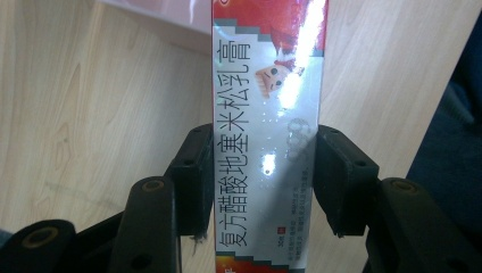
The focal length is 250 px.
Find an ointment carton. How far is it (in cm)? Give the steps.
Pixel: (267, 141)
Edges: (214, 136), (315, 136)
Apparent size = 315 − 214 = 101 px
Real size ≈ 3.8 cm
Depth = focal length × real size / apparent size = 250 × 3.8 / 101 = 9.4 cm
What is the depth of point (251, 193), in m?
0.096
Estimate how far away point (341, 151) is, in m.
0.079
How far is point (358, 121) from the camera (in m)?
0.279
